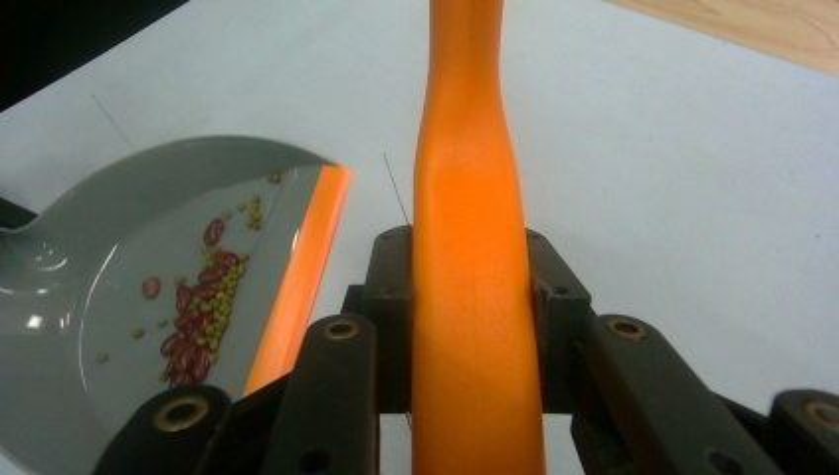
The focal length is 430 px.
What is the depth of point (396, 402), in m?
0.080
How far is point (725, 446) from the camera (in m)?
0.047
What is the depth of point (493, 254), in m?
0.085
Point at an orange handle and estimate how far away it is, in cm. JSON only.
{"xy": [475, 404], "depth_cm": 7.3}
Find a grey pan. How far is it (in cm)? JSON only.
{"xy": [117, 232], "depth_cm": 24.8}
